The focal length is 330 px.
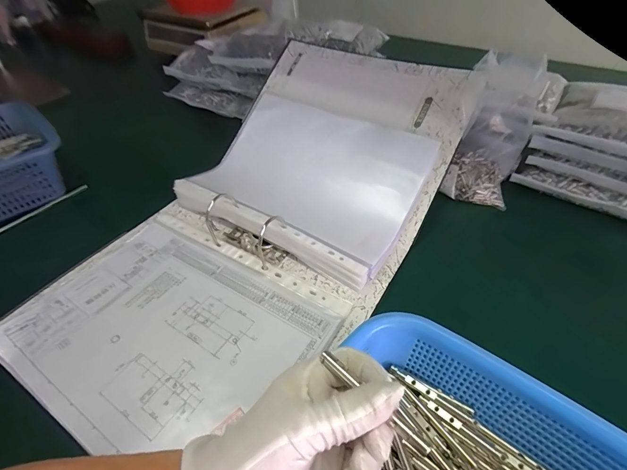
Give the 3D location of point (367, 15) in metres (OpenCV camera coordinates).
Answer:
(0.247, -1.006, 1.524)

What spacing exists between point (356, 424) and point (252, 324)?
208 mm

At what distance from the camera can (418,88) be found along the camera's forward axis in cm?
49.5

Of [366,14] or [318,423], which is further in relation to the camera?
[366,14]

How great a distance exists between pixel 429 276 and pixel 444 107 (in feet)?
0.834

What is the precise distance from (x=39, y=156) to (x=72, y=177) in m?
0.061

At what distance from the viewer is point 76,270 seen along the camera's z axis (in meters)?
0.411

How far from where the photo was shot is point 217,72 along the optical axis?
2.189 ft

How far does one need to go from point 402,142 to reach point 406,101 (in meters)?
0.073

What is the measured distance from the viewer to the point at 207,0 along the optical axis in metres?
0.892

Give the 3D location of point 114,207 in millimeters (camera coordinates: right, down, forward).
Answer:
(-343, -47, 572)

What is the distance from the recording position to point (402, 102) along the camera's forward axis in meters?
0.500

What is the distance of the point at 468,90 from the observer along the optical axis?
46.0 centimetres

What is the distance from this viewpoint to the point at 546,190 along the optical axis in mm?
475

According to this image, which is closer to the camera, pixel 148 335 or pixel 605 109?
pixel 148 335

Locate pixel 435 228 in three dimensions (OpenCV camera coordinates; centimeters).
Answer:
(18.8, -1.1, 51.3)

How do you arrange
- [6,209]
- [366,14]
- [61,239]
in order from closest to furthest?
[6,209] → [61,239] → [366,14]

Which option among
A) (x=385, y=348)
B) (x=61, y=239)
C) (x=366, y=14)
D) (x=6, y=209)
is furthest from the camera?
(x=366, y=14)

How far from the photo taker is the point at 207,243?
0.436 meters

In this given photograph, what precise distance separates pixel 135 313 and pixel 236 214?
161 mm

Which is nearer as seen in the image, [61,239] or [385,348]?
[385,348]

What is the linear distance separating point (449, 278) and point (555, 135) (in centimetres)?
24.0

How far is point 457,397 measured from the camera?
28.6 cm
